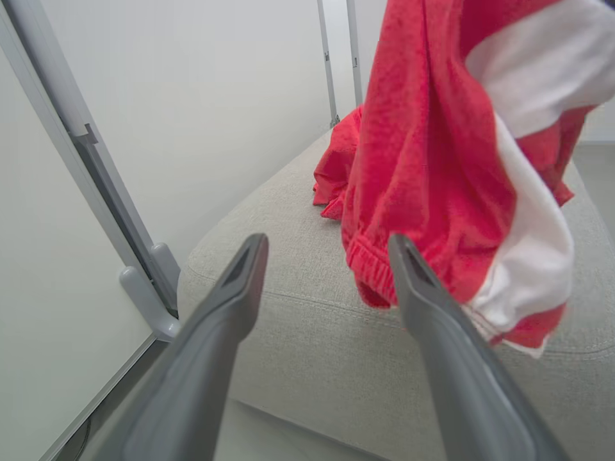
Looking through the camera, the seat at <312, 359> is about 345 mm away.
The image puts point <104, 114> at a depth of 573 mm.
When point <298, 130> and point <213, 120> are compared by distance to the camera, the closer is point <213, 120>.
The image puts point <587, 152> at a depth of 1147 mm.
Comparing point <179, 264> with point <307, 186>, the nearer to the camera is point <307, 186>.
